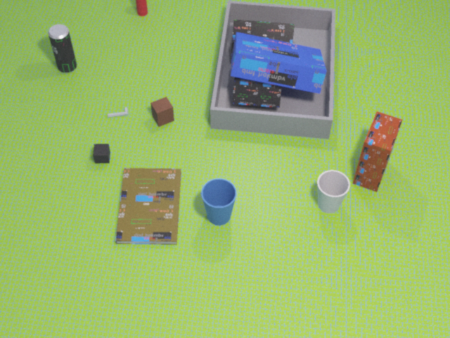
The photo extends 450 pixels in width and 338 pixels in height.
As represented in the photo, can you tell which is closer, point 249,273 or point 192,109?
point 249,273

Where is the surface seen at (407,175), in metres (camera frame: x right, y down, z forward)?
(0.443, 0.016, 1.656)

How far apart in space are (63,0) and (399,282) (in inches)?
49.25

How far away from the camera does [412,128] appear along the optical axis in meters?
1.741

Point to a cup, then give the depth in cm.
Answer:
(219, 197), 157.6 cm

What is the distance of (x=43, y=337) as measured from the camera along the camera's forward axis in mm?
1413

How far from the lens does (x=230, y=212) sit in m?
1.534

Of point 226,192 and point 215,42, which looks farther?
point 215,42

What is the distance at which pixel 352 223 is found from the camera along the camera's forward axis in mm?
1576

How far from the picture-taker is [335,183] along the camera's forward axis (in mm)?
1581

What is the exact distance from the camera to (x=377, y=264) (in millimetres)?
1516

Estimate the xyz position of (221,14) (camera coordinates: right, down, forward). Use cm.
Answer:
(-0.9, -44.8, 198.3)

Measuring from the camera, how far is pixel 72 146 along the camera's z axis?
1.700 m

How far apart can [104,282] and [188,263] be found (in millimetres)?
188

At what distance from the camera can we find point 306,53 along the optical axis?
1.737 metres

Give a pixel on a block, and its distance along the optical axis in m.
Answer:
(101, 153), 1.643 m

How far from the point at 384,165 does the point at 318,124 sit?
0.701 feet

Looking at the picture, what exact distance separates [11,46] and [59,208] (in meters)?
0.570

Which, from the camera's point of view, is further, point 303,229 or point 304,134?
point 304,134
